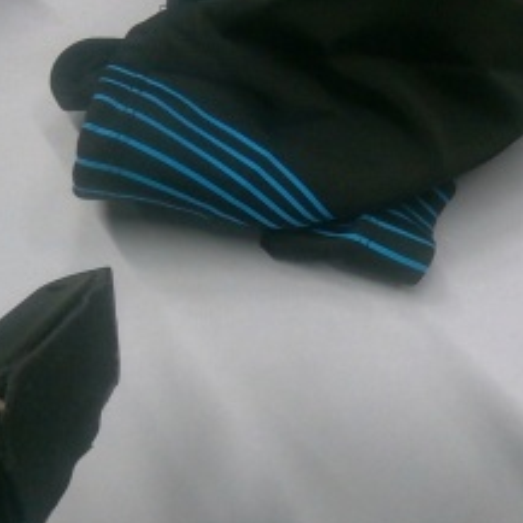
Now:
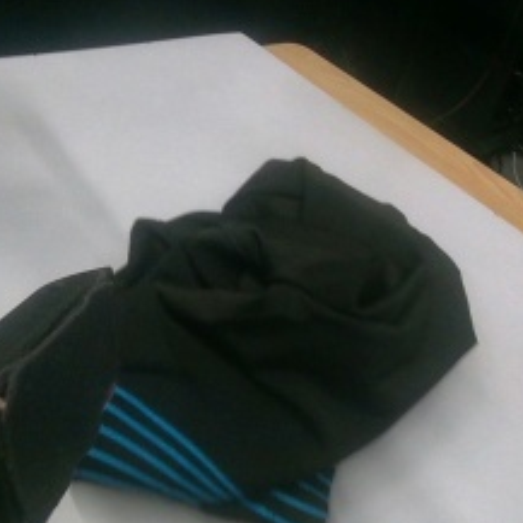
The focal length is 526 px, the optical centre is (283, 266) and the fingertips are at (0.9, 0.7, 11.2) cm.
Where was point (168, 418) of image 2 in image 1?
[226, 120]
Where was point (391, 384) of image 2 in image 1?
[514, 85]
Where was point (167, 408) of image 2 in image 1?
[224, 110]
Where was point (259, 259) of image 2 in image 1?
out of view
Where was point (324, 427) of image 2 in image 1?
[430, 132]
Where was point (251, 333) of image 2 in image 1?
[318, 0]
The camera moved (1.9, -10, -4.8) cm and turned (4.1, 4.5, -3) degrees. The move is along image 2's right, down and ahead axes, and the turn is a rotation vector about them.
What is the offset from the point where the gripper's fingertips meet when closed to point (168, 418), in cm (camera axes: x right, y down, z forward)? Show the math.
In image 1: (226, 120)
Lens distortion: small
Without the rotation = (226, 120) rotated by (-4.1, -4.5, 3) degrees = (192, 155)
Parallax in y = 155 - 418 = -263 px
Pixels from centre = 155 - 266 = -111 px
Depth = (focal length * move down - pixels from centre * move ahead) / parallax = (526 * (-10) - (-111) * (-4.8)) / (-263) = (-5260 - 532.8) / (-263) = -5792.8 / (-263) = 22.0 cm
Right of the camera = (x - centre x) * depth / focal length = (168 - 283) * 22.0 / 526 = -4.8 cm
Down from the camera = (y - centre y) * depth / focal length = (418 - 266) * 22.0 / 526 = 6.4 cm
From the fingertips = (right, down, depth) - fingertips = (-4.8, 6.4, 22.0) - (0.9, 0.7, 11.2) = (-5.7, 5.7, 10.8) cm
Between the fingers? no
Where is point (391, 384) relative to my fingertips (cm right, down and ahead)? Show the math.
In image 1: (514, 85)
Lens distortion: small
Without the rotation = (514, 85) rotated by (-4.1, -4.5, 3) degrees = (470, 142)
Parallax in y = 142 - 384 = -242 px
Pixels from centre = 142 - 266 = -124 px
Depth = (focal length * move down - pixels from centre * move ahead) / parallax = (526 * (-10) - (-124) * (-4.8)) / (-242) = (-5260 - 595.2) / (-242) = -5855.2 / (-242) = 24.2 cm
Right of the camera = (x - centre x) * depth / focal length = (391 - 283) * 24.2 / 526 = 5.0 cm
Down from the camera = (y - centre y) * depth / focal length = (384 - 266) * 24.2 / 526 = 5.4 cm
From the fingertips = (right, down, depth) - fingertips = (5.0, 5.4, 24.2) - (0.9, 0.7, 11.2) = (4.1, 4.7, 13.0) cm
Between the fingers? no
